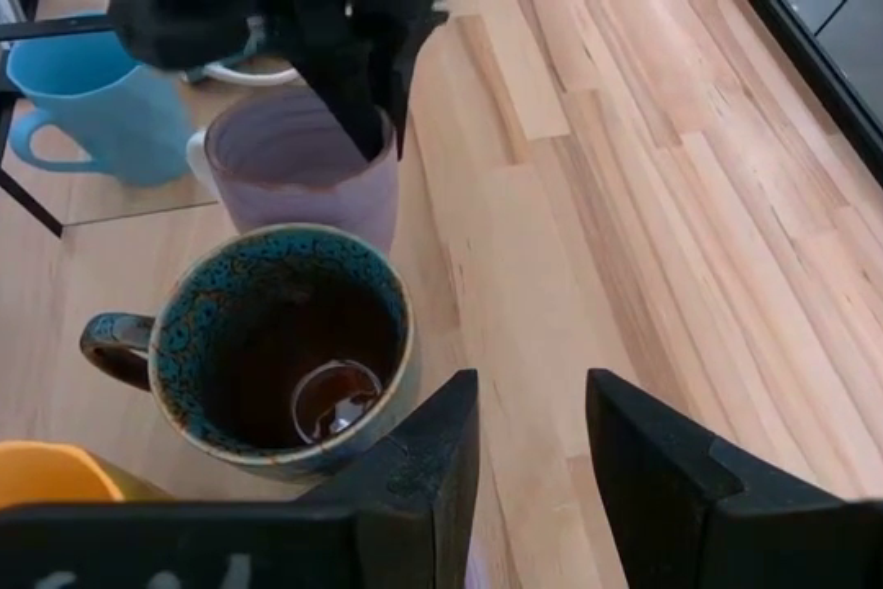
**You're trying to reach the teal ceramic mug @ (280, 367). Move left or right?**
The answer is left.

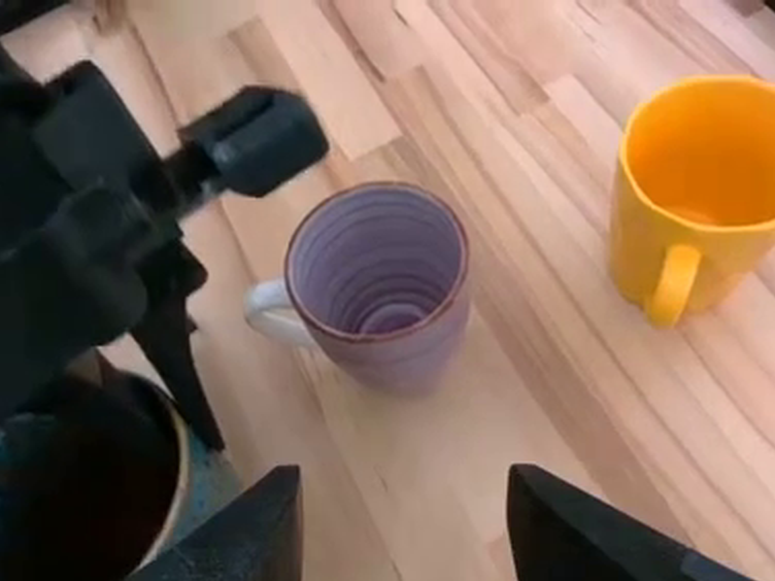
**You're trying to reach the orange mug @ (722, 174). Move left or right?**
The answer is right.

